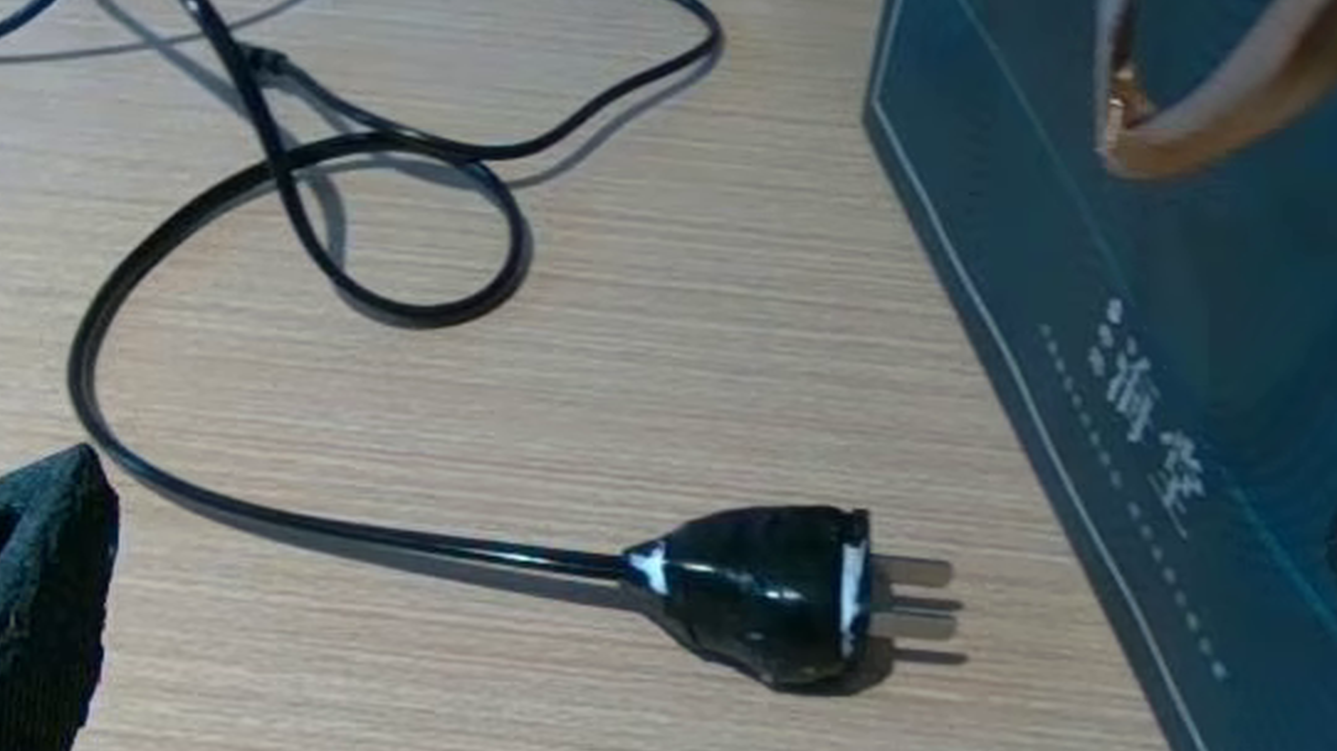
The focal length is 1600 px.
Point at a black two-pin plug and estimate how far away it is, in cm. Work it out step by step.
Pixel: (762, 584)
Edges: (785, 507), (785, 688)
Size in pixels = 688 - 507 = 181 px
Real size ~ 3.3 cm
Depth = focal length * real size / size in pixels = 1600 * 3.3 / 181 = 29.2 cm
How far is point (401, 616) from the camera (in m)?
0.30
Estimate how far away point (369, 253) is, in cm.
38.2
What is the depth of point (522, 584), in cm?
31.2
